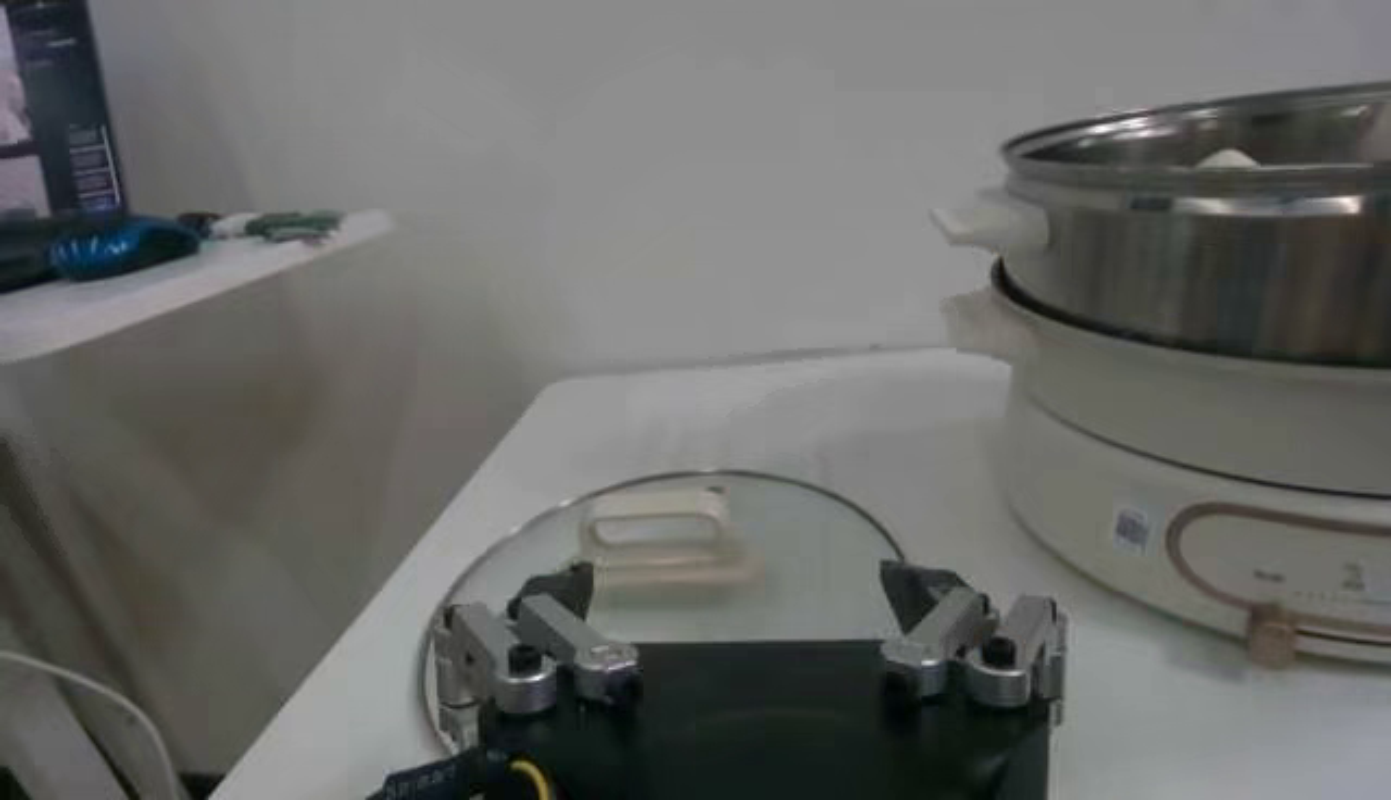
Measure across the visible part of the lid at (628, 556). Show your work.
Actual span: about 27.6 cm
Endpoints: (478, 558), (900, 553)
Apparent span = sqrt((900 - 478)^2 + (558 - 553)^2) = 422 px
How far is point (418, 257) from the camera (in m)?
0.76
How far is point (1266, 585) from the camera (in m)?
0.31
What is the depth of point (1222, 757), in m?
0.29
